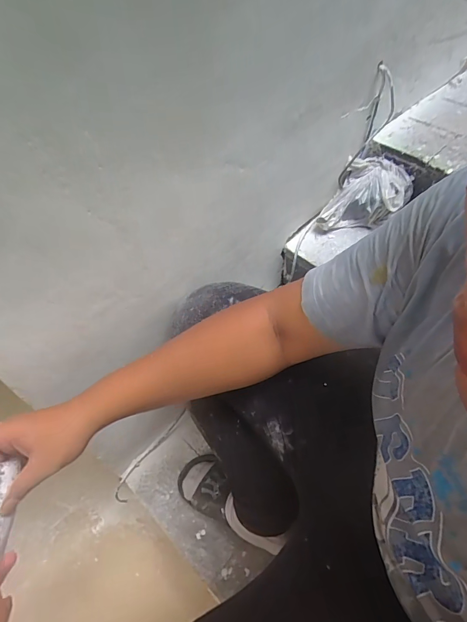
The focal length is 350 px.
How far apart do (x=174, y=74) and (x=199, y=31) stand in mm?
52

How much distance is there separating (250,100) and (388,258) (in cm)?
30.1

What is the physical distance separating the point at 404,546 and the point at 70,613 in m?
0.850

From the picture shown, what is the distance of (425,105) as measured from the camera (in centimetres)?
91.9

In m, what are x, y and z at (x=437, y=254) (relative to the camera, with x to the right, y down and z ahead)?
(0.153, -0.042, 0.261)

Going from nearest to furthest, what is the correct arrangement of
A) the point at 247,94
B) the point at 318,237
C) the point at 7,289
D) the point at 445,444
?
1. the point at 445,444
2. the point at 7,289
3. the point at 247,94
4. the point at 318,237

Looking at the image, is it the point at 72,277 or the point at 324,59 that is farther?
the point at 324,59

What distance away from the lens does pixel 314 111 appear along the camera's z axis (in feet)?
1.956

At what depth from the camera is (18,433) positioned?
36.5 centimetres

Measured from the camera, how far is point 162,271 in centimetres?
51.5

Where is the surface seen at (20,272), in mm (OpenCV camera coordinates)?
(-215, -38, 351)

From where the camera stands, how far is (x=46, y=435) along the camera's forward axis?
1.223 feet

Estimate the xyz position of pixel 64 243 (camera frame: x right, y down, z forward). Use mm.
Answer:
(-179, -71, 369)

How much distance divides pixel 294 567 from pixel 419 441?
8.17 inches

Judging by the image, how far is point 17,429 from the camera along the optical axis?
36.5 cm

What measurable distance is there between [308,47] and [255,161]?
16.2 cm

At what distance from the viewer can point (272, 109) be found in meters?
0.508

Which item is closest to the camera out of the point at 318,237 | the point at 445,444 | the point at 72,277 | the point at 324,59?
the point at 445,444

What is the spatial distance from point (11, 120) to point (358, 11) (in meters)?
0.545

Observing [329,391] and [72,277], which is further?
[329,391]

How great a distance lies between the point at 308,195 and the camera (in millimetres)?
739

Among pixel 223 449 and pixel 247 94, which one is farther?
pixel 223 449

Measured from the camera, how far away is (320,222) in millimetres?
780
